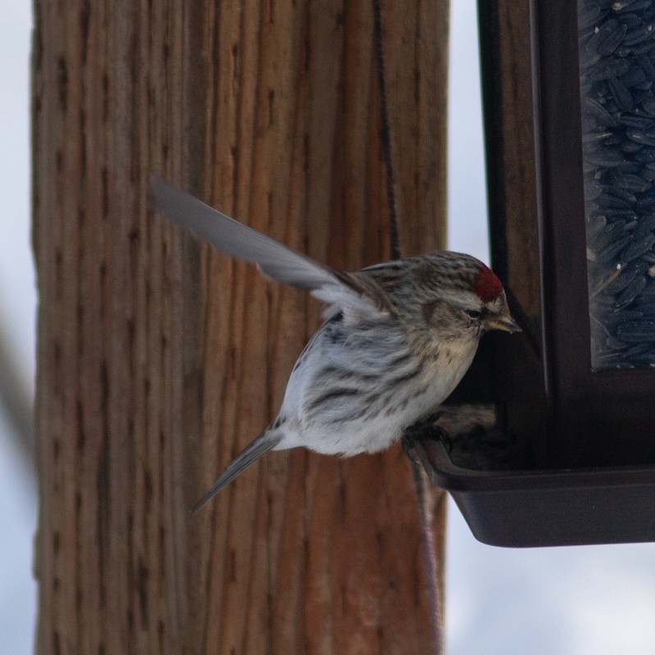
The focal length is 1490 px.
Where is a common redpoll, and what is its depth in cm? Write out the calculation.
Location: (360, 336)
Opposite edges: (157, 207), (463, 372)
Size in pixels = √((463 − 157)² + (372 − 207)²) = 348 px
Real size ≈ 10.0 cm
Depth = focal length × real size ÷ size in pixels = 1490 × 10.0 ÷ 348 = 42.8 cm
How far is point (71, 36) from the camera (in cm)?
39.8
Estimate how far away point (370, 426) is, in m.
0.42
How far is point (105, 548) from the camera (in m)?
0.41
